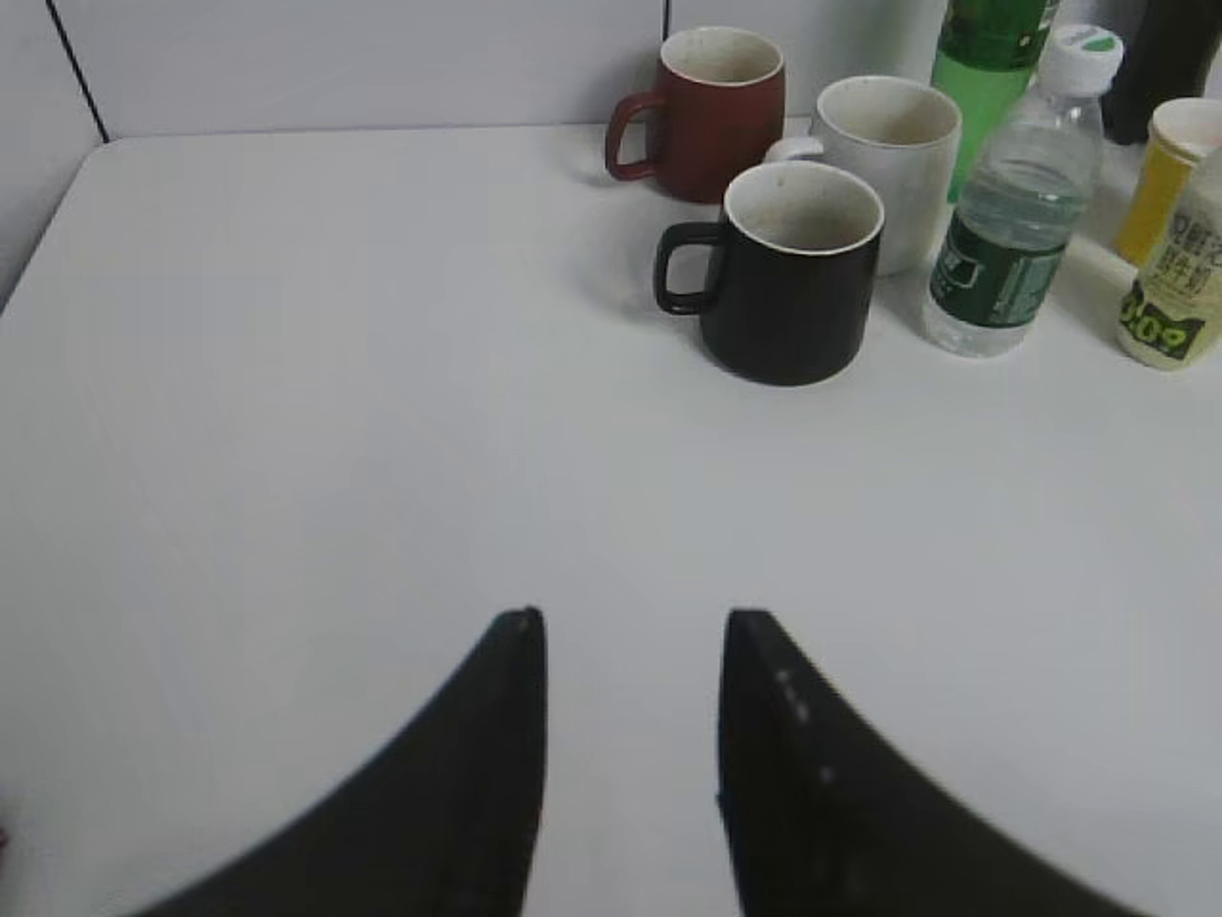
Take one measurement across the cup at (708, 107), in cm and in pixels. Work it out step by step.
Actual size ≈ 10.9 cm
Opposite edges: (657, 176), (762, 37)
Size in pixels = √((762 − 657)² + (176 − 37)²) = 174 px
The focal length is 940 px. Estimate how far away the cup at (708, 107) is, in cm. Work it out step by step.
Distance from the camera = focal length × actual size ÷ size in pixels = 940 × 10.9 ÷ 174 = 58.9 cm
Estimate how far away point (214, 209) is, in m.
0.598
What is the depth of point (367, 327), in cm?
52.1
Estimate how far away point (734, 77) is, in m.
0.625
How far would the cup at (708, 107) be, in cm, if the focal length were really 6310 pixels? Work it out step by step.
Distance from the camera = focal length × actual size ÷ size in pixels = 6310 × 10.9 ÷ 174 = 395.3 cm
